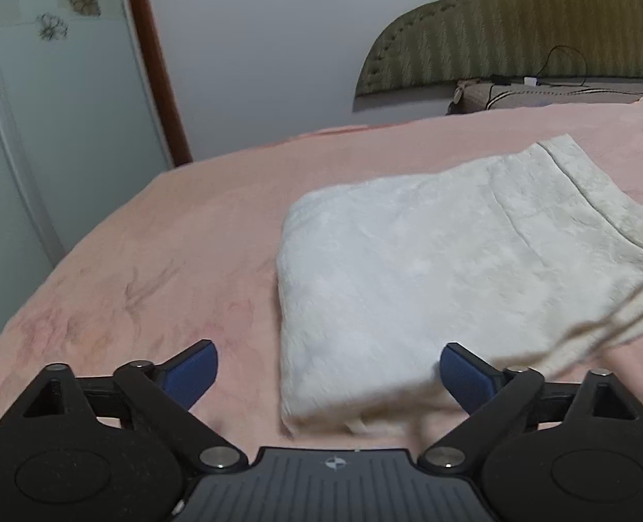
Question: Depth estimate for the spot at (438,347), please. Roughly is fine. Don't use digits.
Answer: Seventeen centimetres

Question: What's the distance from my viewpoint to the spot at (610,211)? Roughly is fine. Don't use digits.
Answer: Twenty-one centimetres

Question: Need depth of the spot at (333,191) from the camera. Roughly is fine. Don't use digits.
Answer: Thirty-three centimetres

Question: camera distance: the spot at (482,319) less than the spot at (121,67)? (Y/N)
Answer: Y

